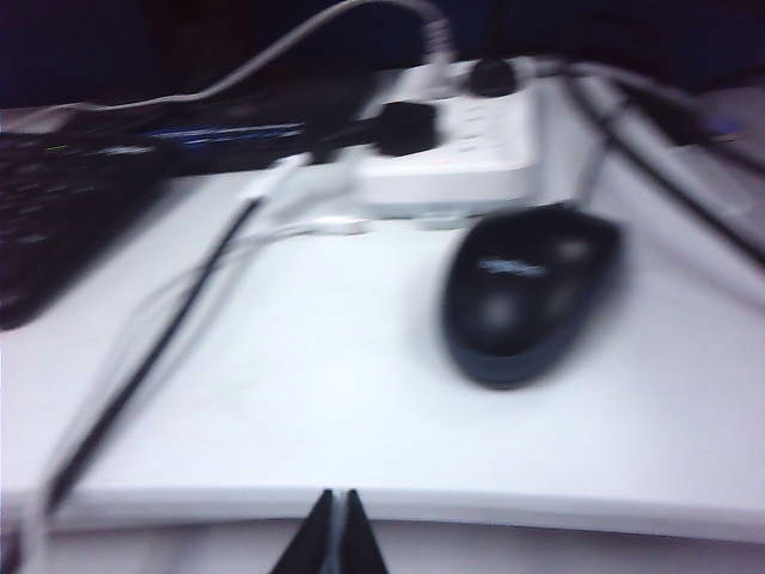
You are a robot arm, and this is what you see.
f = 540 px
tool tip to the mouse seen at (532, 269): 11.4 cm
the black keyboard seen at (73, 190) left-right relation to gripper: left
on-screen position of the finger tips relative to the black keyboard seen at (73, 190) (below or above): below
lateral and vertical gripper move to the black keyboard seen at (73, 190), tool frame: left 16.3 cm and down 2.7 cm
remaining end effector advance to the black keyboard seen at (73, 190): 20.8 cm
